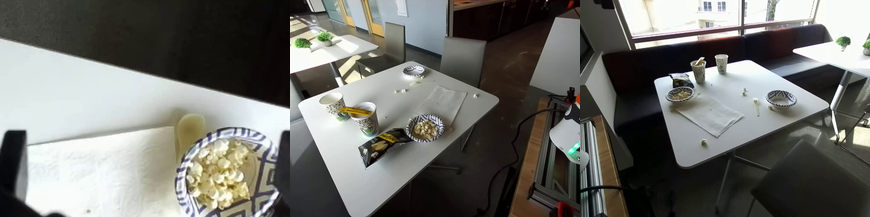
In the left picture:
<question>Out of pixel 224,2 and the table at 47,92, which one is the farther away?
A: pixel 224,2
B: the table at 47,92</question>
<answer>A</answer>
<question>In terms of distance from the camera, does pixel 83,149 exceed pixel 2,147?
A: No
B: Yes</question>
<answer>B</answer>
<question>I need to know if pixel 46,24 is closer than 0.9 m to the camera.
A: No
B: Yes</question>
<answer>A</answer>
